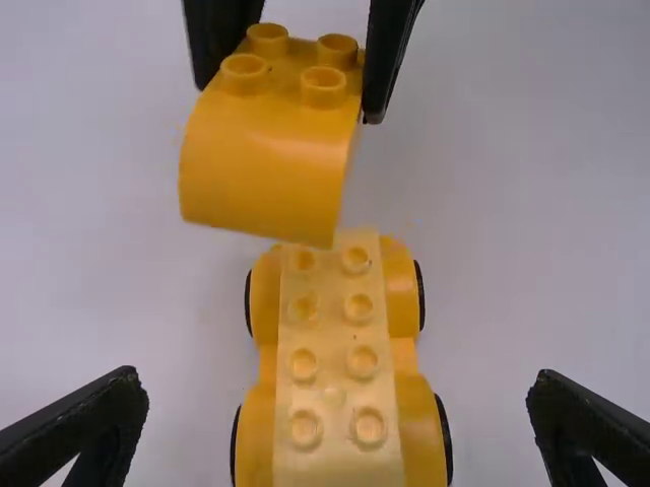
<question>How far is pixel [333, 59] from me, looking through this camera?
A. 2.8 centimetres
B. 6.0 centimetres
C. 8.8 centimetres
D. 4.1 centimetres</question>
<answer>C</answer>
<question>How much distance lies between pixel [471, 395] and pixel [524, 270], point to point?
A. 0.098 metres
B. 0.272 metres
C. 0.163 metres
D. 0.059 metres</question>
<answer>D</answer>
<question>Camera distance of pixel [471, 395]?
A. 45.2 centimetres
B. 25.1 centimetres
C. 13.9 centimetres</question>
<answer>C</answer>
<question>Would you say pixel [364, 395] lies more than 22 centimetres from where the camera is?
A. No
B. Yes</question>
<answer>A</answer>
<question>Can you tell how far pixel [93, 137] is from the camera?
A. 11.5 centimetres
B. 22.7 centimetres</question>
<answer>B</answer>
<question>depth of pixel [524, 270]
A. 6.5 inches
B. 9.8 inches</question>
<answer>A</answer>
